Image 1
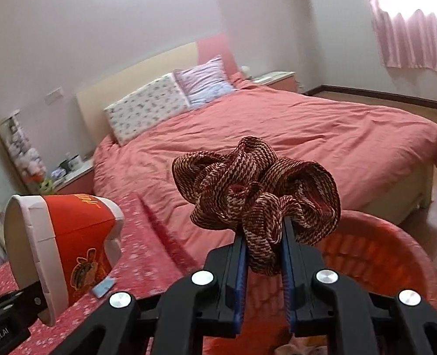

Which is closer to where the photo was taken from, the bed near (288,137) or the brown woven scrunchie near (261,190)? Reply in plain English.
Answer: Weighing the bed near (288,137) against the brown woven scrunchie near (261,190) for camera distance, the nearer is the brown woven scrunchie.
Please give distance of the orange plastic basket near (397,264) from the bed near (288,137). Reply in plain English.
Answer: Between the orange plastic basket near (397,264) and the bed near (288,137), the distance is 92.8 cm.
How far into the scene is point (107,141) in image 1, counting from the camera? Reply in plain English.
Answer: Seen from the camera, point (107,141) in image 1 lies at a depth of 204.3 cm.
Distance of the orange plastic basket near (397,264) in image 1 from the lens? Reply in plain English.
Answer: Seen from the camera, the orange plastic basket near (397,264) in image 1 lies at a depth of 25.9 cm.
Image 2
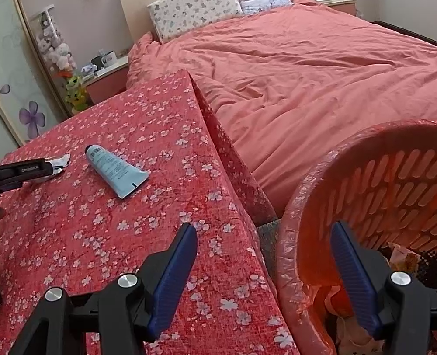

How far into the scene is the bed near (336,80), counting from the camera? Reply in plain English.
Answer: The range from the camera to the bed near (336,80) is 78.3 cm.
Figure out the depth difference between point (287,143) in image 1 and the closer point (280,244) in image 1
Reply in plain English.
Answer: Relative to the camera, point (287,143) in image 1 is deeper than point (280,244) in image 1 by 99.7 cm.
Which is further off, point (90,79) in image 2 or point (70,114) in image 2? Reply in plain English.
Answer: In terms of distance to the camera, between point (90,79) in image 2 and point (70,114) in image 2 the larger belongs to point (70,114) in image 2.
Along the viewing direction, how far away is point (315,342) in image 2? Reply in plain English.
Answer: The estimated depth of point (315,342) in image 2 from the camera is 12.6 cm.
